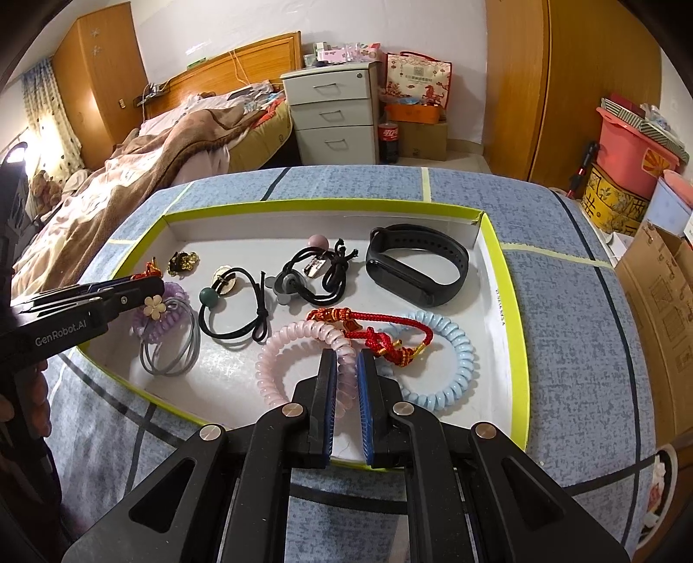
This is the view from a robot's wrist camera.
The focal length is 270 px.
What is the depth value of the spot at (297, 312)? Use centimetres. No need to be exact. 16 centimetres
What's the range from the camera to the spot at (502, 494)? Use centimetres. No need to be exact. 4 centimetres
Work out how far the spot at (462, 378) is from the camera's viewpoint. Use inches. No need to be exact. 5 inches
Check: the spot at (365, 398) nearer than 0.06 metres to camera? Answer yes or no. no
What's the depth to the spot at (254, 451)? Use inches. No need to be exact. 2 inches
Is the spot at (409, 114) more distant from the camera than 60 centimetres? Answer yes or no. yes
